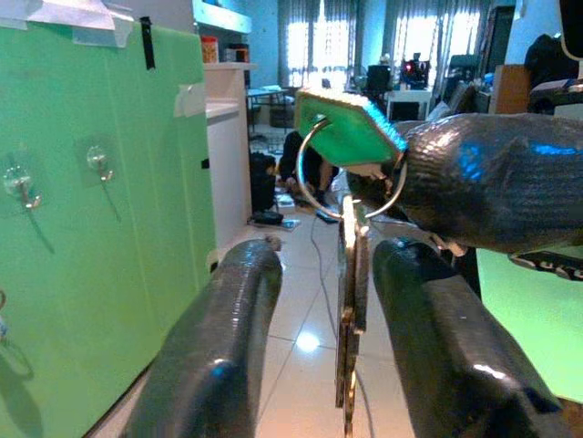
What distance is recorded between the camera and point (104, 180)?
38.7 cm

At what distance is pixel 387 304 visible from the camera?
86mm

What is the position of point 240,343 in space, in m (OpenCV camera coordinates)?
(-0.009, 0.021, 0.061)

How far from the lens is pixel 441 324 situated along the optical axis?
0.211 ft

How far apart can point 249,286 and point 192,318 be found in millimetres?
13

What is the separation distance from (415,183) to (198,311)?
47mm

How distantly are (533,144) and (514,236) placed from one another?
0.018 meters

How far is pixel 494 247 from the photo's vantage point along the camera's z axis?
73 mm

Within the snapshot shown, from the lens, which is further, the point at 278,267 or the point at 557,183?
the point at 278,267

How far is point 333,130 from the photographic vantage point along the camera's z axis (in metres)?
0.077

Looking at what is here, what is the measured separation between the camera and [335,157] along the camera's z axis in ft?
0.282

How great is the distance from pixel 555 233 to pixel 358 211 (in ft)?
0.122

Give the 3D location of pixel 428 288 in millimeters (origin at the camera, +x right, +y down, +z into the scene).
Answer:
(26, 14, 72)

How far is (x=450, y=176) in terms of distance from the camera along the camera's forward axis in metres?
0.069

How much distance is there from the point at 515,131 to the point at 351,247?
38 millimetres

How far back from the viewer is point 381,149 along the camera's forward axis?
7.4cm

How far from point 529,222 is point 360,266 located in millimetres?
32

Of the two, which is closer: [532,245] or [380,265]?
[532,245]

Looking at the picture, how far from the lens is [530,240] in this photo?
2.76 inches

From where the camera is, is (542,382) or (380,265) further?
(380,265)

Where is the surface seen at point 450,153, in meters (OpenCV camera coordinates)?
(0.029, -0.012, 0.069)
